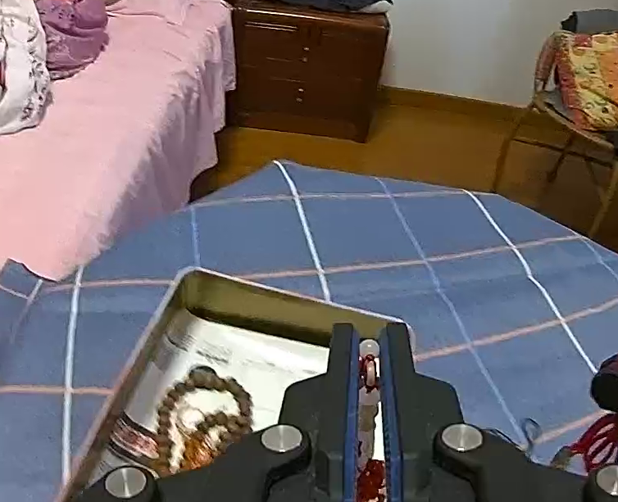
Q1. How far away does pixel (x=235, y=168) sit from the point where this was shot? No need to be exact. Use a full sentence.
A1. From the viewpoint of this photo, pixel (x=235, y=168) is 1.57 meters away.

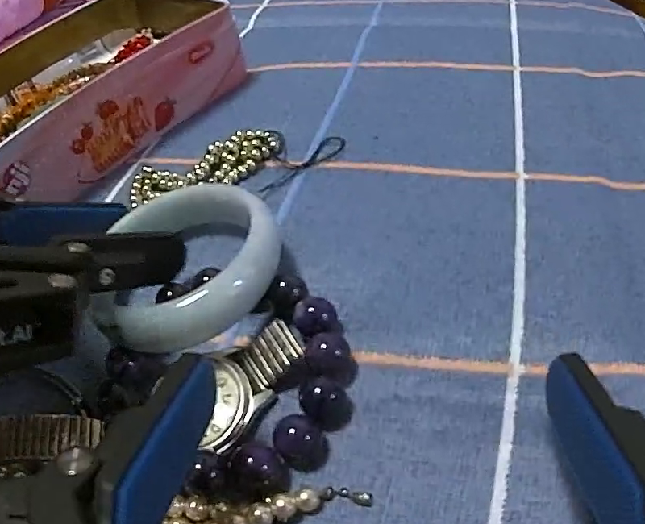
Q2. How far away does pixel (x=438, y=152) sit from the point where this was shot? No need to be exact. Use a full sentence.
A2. From the viewpoint of this photo, pixel (x=438, y=152) is 0.20 meters away.

